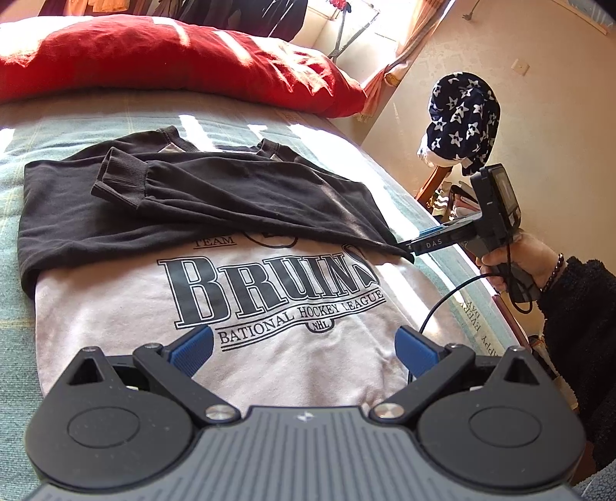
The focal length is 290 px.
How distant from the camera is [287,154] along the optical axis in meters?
0.433

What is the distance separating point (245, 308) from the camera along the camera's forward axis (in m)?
0.217

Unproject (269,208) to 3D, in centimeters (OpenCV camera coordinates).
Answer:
(-3.7, -5.4, 30.0)

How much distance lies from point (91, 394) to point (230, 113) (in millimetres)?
578

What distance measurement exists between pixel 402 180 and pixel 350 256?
153.8 cm

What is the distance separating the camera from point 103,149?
259mm

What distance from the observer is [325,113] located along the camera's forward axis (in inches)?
30.87

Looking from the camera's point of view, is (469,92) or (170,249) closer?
(170,249)

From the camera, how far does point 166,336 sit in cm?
17.2

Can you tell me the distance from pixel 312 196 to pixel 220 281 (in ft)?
0.619

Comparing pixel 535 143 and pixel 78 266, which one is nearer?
pixel 78 266

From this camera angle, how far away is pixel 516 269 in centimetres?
30.2

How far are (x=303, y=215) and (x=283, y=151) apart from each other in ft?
0.536

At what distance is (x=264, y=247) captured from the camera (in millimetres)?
266

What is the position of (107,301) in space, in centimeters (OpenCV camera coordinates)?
(-13.6, 2.9, 16.3)

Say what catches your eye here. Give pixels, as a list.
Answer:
- dark fleece sleeve [578, 332]

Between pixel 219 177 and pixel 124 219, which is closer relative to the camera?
pixel 124 219

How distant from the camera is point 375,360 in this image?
0.760 feet
